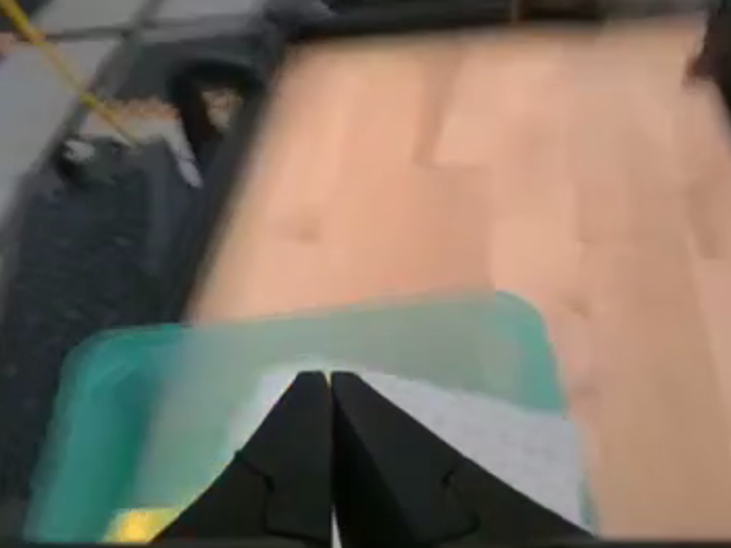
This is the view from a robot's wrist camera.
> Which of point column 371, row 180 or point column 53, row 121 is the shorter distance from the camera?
point column 371, row 180
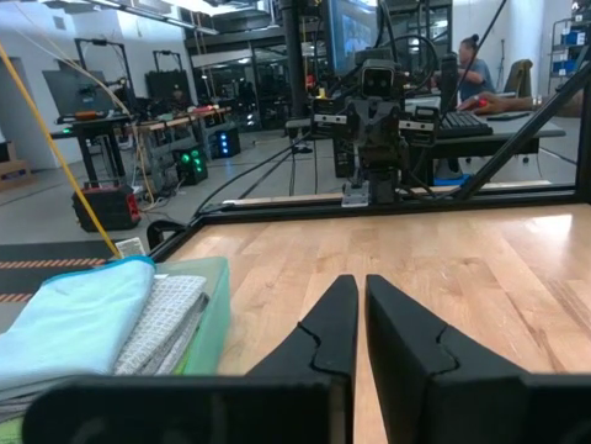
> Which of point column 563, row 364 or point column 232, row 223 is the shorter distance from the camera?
point column 563, row 364
